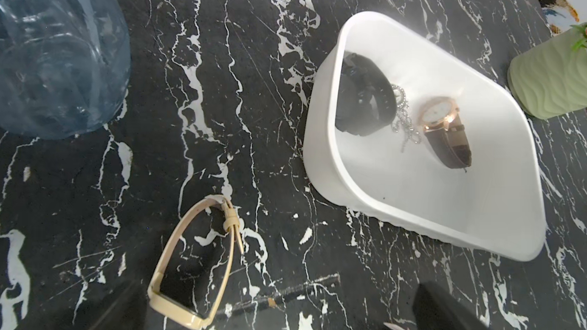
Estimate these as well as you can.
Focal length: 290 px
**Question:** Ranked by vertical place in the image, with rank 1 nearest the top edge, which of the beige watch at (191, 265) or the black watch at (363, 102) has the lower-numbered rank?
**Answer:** The black watch.

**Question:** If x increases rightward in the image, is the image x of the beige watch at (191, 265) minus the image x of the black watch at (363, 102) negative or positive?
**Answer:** Negative.

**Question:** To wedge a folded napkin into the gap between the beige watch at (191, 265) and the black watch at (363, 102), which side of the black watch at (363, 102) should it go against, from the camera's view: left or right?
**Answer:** Left.

